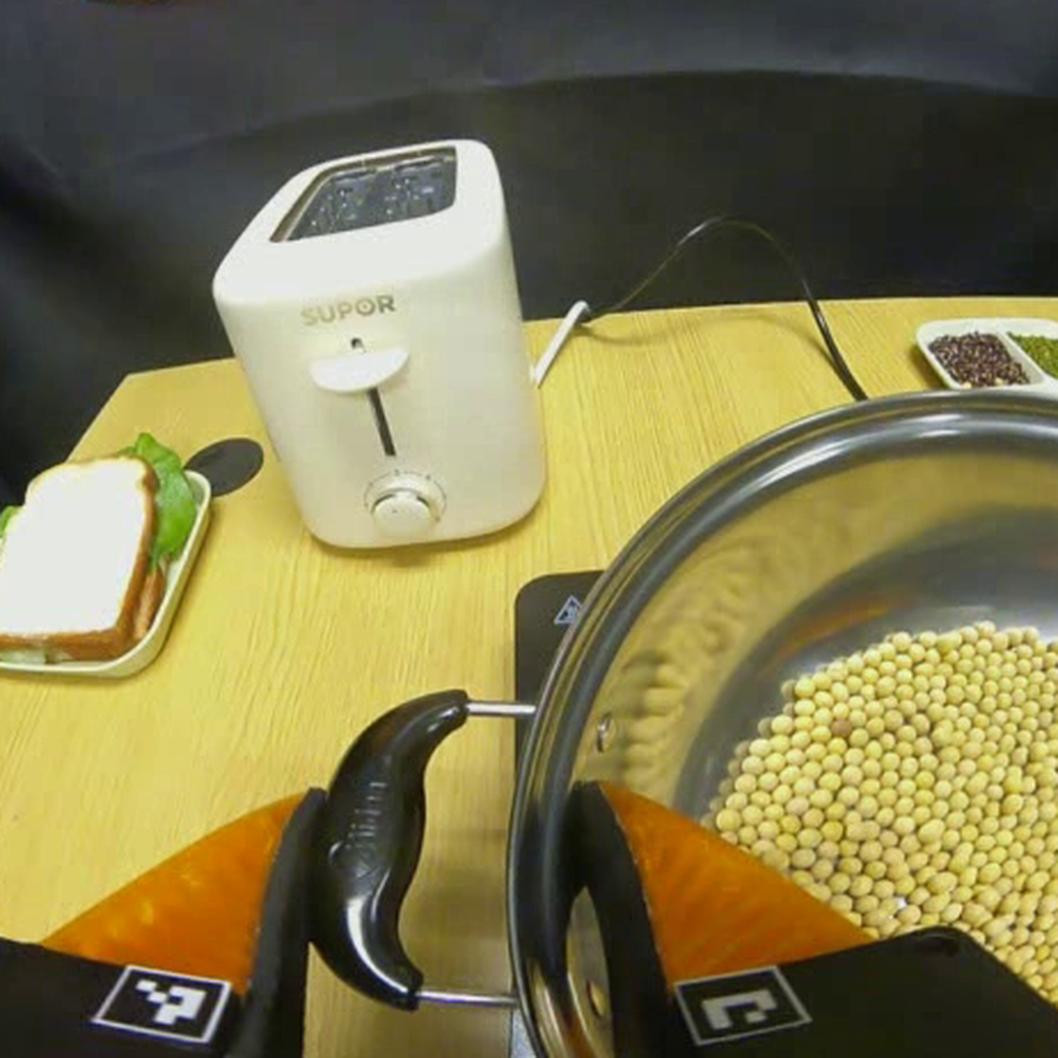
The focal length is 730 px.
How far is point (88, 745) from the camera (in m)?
0.26
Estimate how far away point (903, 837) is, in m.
0.16
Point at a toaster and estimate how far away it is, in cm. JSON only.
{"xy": [365, 271], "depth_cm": 24.1}
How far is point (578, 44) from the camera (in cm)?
42.8
